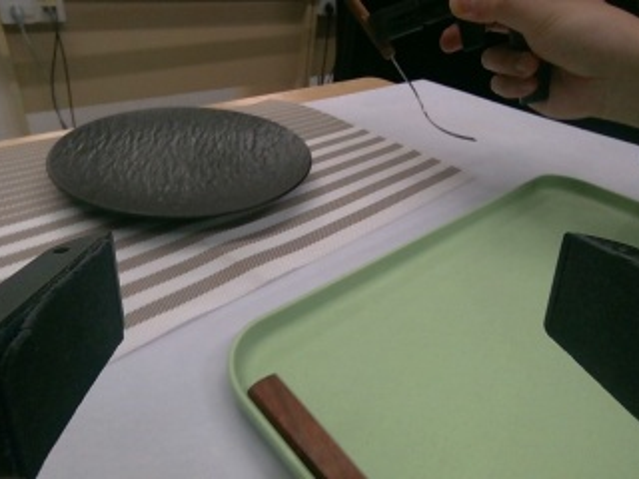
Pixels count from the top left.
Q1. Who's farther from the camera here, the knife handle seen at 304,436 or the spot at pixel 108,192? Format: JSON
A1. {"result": "spot at pixel 108,192"}

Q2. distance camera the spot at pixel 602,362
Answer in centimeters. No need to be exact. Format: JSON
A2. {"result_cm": 9}

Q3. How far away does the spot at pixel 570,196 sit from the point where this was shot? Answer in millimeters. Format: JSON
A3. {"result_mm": 405}

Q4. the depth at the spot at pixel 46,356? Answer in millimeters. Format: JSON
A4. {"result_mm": 63}

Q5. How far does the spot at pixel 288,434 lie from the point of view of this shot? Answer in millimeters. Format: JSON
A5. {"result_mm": 170}

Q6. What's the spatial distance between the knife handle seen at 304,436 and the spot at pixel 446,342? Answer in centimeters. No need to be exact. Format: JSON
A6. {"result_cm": 10}

